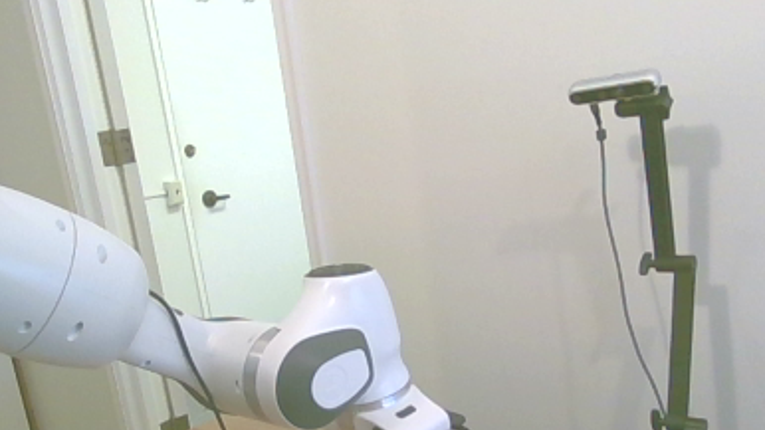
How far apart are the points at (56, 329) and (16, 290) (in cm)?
4.0
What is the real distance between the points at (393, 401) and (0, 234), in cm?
40.3
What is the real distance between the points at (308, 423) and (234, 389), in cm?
8.0
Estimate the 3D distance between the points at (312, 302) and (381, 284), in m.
0.074
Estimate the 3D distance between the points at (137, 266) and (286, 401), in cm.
18.5
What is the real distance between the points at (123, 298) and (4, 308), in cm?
7.9
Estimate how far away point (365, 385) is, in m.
0.718
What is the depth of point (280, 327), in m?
0.715
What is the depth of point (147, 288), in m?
0.573
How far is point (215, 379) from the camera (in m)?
0.738
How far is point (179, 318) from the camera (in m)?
0.720
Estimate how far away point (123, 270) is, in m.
0.545
